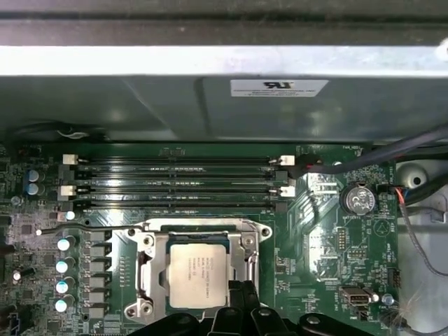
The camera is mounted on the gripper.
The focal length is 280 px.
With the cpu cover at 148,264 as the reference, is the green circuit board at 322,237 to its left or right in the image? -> right
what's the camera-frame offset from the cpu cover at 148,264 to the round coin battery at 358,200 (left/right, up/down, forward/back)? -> 14 centimetres right; 4 centimetres up; 1 centimetre forward
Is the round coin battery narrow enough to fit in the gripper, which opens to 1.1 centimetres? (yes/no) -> no
